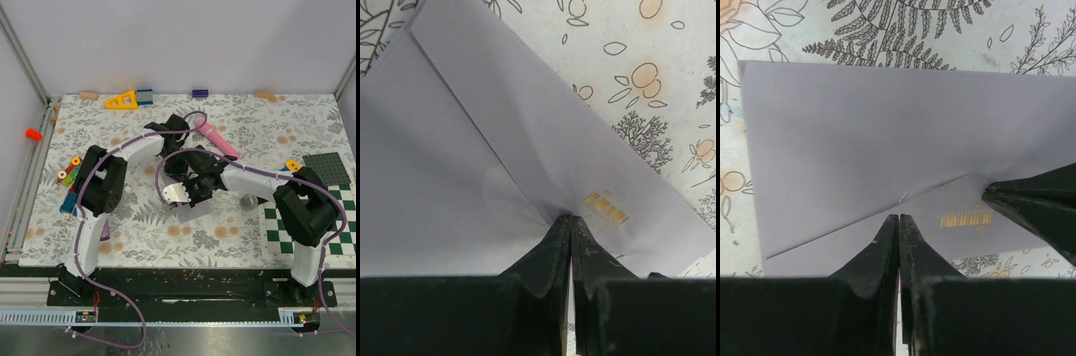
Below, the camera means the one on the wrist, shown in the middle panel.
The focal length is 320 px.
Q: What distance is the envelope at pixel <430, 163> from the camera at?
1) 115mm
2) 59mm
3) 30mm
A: 1) 115mm
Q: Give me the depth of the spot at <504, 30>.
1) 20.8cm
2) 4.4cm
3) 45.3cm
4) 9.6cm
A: 4) 9.6cm
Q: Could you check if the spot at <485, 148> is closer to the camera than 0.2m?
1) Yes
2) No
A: 1) Yes
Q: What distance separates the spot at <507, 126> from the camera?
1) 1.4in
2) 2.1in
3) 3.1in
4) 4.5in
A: 4) 4.5in
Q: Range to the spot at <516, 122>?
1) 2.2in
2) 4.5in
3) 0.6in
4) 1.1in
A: 2) 4.5in
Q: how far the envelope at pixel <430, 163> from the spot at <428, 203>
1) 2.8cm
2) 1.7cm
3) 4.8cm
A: 2) 1.7cm
